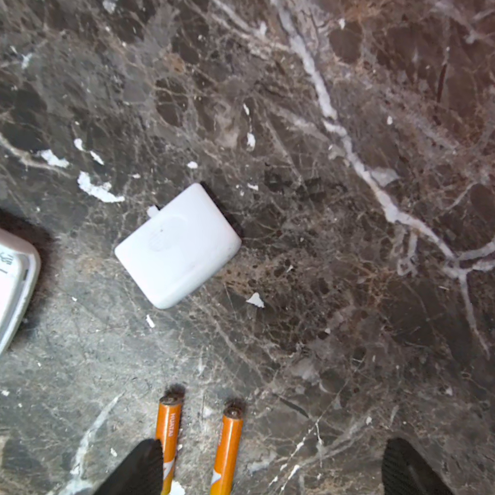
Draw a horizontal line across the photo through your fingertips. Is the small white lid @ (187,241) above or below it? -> above
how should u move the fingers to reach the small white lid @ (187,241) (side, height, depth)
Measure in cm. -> 3.5 cm to the left; 3.0 cm up; 7.7 cm forward
